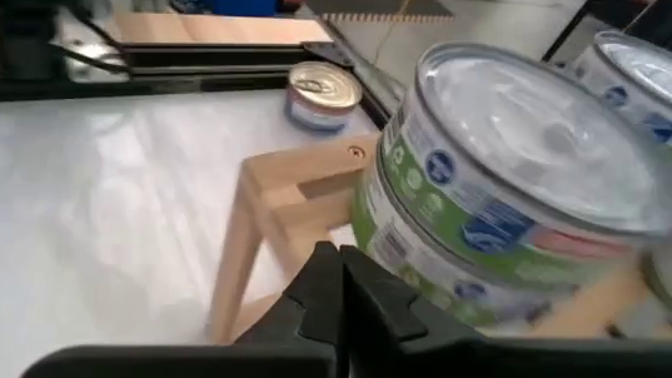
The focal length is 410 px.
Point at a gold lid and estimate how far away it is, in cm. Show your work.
Pixel: (320, 81)
Opposite edges: (292, 70), (358, 99)
Apparent size = √((358 - 292)² + (99 - 70)²) = 72 px
Actual size ≈ 8.4 cm
Depth = focal length × actual size / apparent size = 410 × 8.4 / 72 = 47.8 cm
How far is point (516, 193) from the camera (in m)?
0.097
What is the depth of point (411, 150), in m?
0.121
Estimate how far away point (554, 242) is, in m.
0.100
